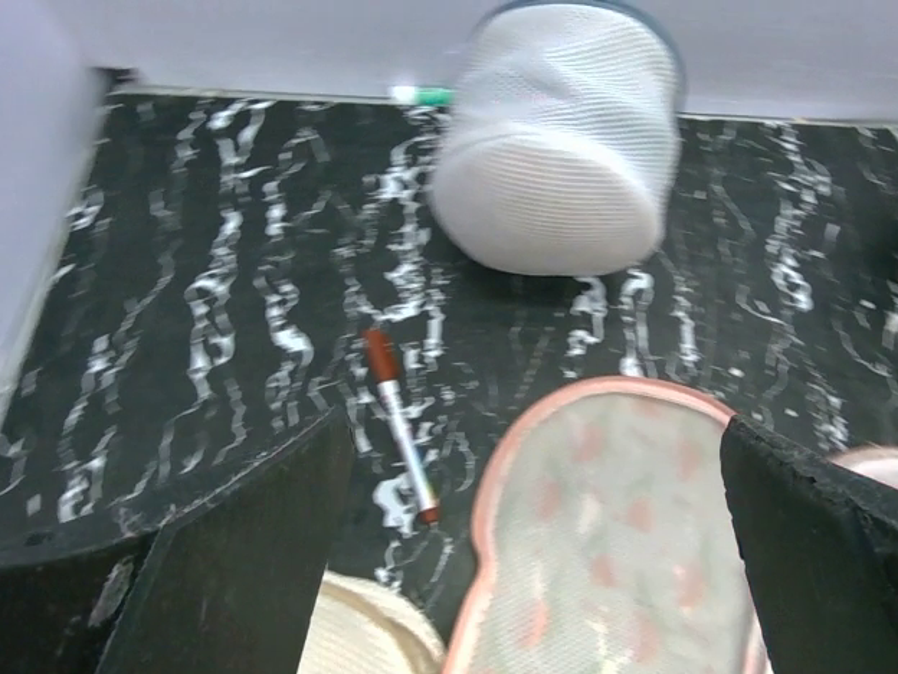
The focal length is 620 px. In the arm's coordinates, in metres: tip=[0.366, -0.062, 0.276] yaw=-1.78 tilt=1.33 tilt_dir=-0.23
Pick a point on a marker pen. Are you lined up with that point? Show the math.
Marker pen: at (402, 421)
Going straight down, the gripper lands at: (494, 566)
Gap right in the image ≈ -0.065 m
Gap up in the image ≈ 0.090 m
Image right, in the arm's axes = (cos(yaw), sin(yaw)) = (cos(-1.78), sin(-1.78)) = (-0.208, -0.978)
Image up, in the arm's axes = (-sin(yaw), cos(yaw)) = (0.978, -0.208)
Move = gap right * image right + gap up * image up = -0.065 * (-0.208, -0.978) + 0.090 * (0.978, -0.208) = (0.102, 0.045) m
Goal = tip + move = (0.366, -0.062) + (0.102, 0.045) = (0.468, -0.017) m
Distance to move = sqrt(0.102^2 + 0.045^2) = 0.111 m
Lined up (within 0.02 m)? 0.111 >= 0.02, so no
